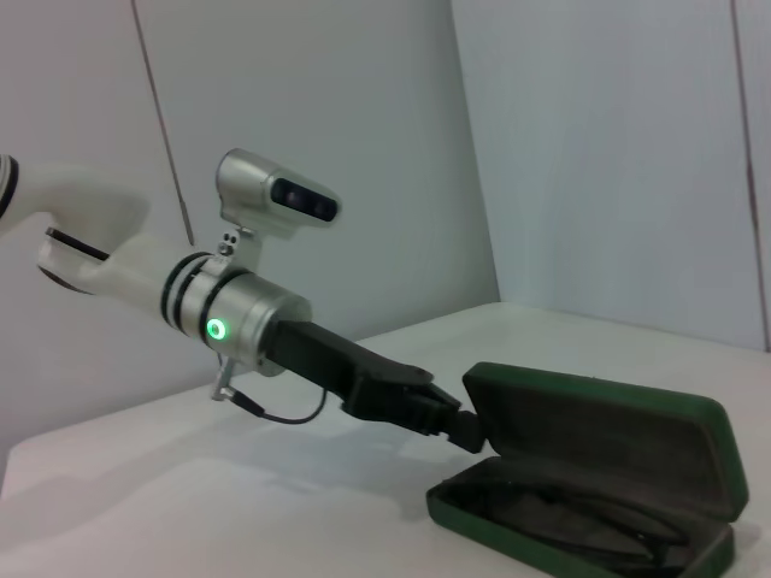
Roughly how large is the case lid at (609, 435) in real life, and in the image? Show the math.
True size ≈ 15.9 cm
Opposite edges: (475, 405), (741, 465)
Size in the image = sqrt((741 - 475)^2 + (465 - 405)^2) = 273 px
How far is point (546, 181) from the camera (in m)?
0.822
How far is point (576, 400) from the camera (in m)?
0.403
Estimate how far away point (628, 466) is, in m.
0.403
